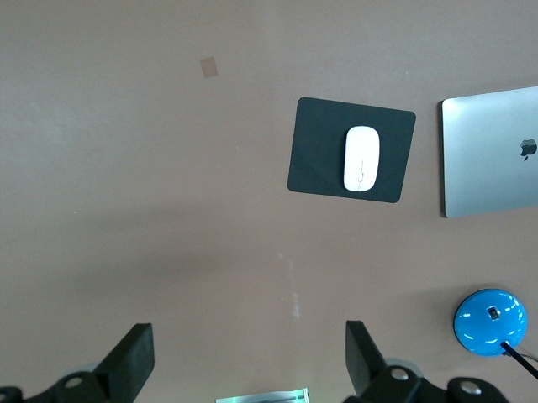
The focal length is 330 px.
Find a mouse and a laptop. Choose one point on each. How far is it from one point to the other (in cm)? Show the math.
Mouse: at (361, 164), depth ~ 56.1 cm
Laptop: at (490, 129), depth ~ 56.5 cm
Gap in the image plane ~ 23.5 cm
Depth gap = 56.5 - 56.1 = 0.4 cm
Total distance = sqrt(gap in the image plane**2 + depth gap**2) = sqrt(23.5**2 + 0.4**2) = 23.5 cm
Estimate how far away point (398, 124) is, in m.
0.564
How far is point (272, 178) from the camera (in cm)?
57.7
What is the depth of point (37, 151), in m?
0.553
